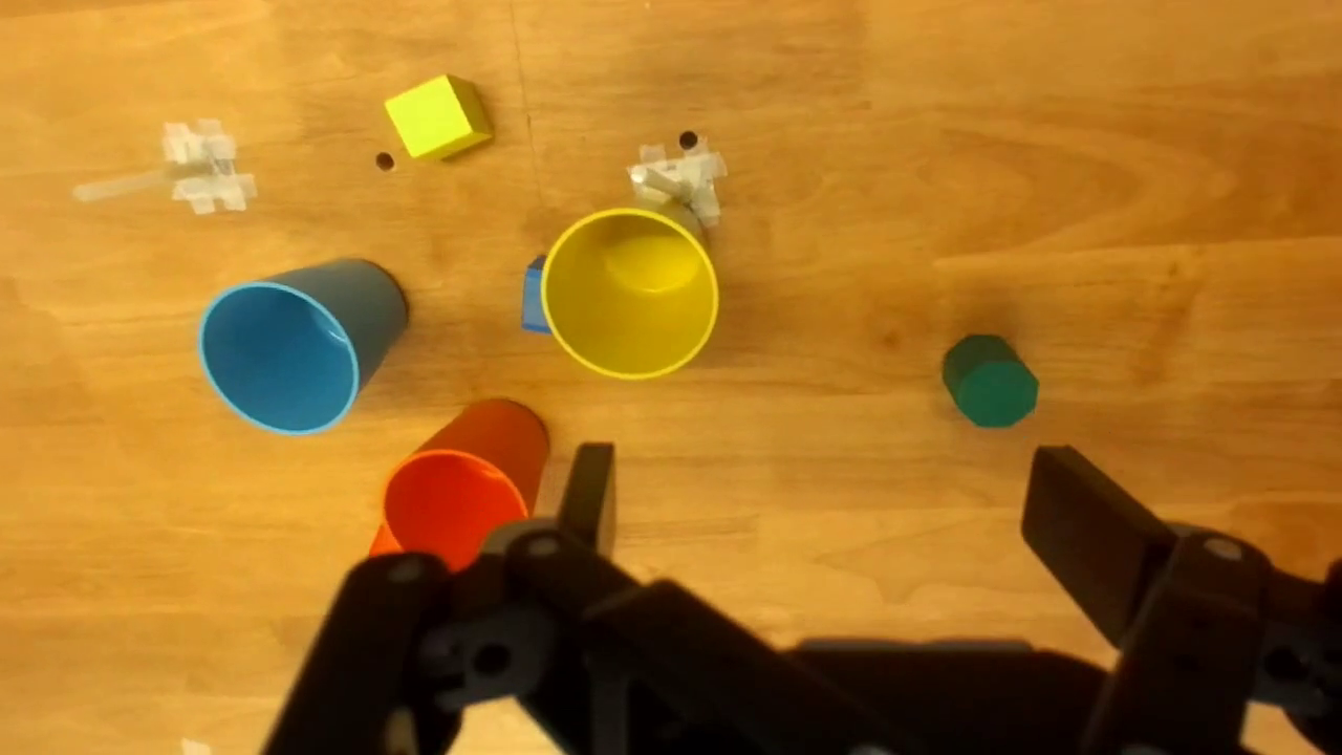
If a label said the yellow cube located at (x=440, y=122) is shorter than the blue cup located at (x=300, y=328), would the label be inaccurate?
No.
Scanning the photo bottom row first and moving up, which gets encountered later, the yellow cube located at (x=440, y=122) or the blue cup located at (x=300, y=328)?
The yellow cube.
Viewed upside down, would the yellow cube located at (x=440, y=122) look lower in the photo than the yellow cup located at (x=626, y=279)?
Yes.
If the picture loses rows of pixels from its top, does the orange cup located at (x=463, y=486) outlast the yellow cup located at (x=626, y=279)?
Yes.
